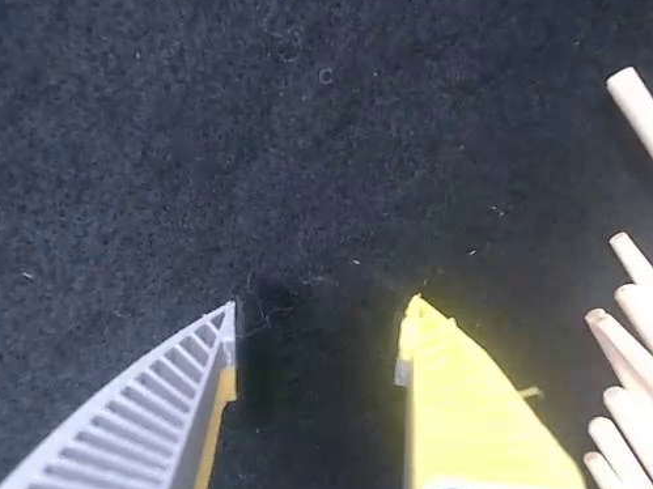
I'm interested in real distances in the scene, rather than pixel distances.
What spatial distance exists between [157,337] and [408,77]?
0.267 ft

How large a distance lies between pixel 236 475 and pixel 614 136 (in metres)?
0.116

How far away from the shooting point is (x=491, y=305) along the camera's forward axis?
0.456ft

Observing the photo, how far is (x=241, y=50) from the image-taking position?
131mm

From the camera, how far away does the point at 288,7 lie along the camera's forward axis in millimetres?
131

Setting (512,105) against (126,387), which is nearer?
(126,387)

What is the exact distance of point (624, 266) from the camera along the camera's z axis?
14.1 centimetres

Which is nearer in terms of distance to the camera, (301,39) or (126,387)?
(126,387)

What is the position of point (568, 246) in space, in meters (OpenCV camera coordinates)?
(0.056, 0.000, 0.140)

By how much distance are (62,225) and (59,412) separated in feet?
0.138

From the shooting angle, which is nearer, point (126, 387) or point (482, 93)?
point (126, 387)

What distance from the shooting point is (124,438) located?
0.088m

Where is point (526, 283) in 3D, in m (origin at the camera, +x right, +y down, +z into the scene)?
(0.046, 0.009, 0.139)

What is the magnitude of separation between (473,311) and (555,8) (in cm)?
7.1

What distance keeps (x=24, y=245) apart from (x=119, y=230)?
0.069 feet

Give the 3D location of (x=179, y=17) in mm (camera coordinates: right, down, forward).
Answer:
(-32, -50, 130)

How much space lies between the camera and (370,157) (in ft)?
0.442

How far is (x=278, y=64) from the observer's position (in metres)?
0.132

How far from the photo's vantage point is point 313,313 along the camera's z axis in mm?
136

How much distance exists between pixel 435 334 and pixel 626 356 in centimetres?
5.3

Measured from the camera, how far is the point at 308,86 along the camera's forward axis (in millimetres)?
133
